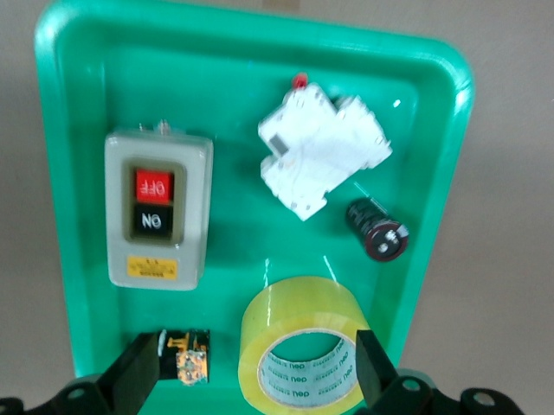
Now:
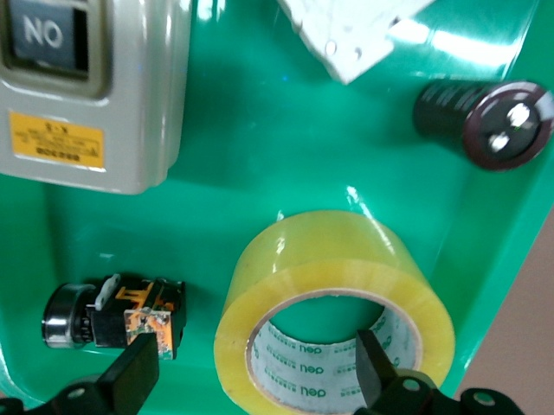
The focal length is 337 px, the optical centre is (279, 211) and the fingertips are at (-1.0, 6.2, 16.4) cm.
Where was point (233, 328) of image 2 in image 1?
[249, 359]
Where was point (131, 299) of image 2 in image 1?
[177, 346]
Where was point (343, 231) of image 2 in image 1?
[310, 293]
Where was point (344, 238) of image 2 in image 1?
[312, 298]
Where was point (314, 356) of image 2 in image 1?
[300, 370]
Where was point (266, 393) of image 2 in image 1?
[271, 397]
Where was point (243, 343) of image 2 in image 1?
[256, 367]
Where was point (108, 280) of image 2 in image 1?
[161, 334]
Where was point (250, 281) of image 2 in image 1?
[257, 329]
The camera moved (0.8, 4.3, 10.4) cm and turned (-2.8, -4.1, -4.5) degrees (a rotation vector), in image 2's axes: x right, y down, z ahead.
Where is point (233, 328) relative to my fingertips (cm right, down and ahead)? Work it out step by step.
In image 1: (249, 359)
Lens distortion: small
Without the rotation = (249, 359) rotated by (2.8, 4.1, 4.5) degrees = (263, 337)
Parallax in x = 263 - 233 = 30 px
Pixels from centre = 263 - 279 = -16 px
Depth = (focal length · move right - pixels from centre · move ahead) / parallax = (337 · 0.8 - (-16) · 10.4) / 30 = (269.6 - (-166.4)) / 30 = 436 / 30 = 14.5 cm
Right of the camera = (x - centre x) · depth / focal length = (233 - 279) · 14.5 / 337 = -2.0 cm
Down from the camera = (y - centre y) · depth / focal length = (328 - 211) · 14.5 / 337 = 5.0 cm
Offset = (right, down, depth) - fingertips = (-2.0, 5.0, 14.5) - (-1.0, 6.2, 16.4) = (-1.0, -1.2, -1.9) cm
If I closed now, would that point be between the fingertips? maybe
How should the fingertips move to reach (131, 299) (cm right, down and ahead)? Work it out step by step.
In image 1: (177, 346)
Lens distortion: small
Without the rotation = (177, 346) rotated by (2.8, 4.1, 4.5) degrees = (195, 318)
Parallax in x = 195 - 131 = 64 px
Pixels from centre = 195 - 279 = -84 px
Depth = (focal length · move right - pixels from centre · move ahead) / parallax = (337 · 0.8 - (-84) · 10.4) / 64 = (269.6 - (-873.6)) / 64 = 1143.2 / 64 = 17.9 cm
Right of the camera = (x - centre x) · depth / focal length = (131 - 279) · 17.9 / 337 = -7.9 cm
Down from the camera = (y - centre y) · depth / focal length = (299 - 211) · 17.9 / 337 = 4.7 cm
Offset = (right, down, depth) - fingertips = (-7.9, 4.7, 17.9) - (-1.0, 6.2, 16.4) = (-6.9, -1.5, 1.5) cm
If I closed now, would that point be between the fingertips? no
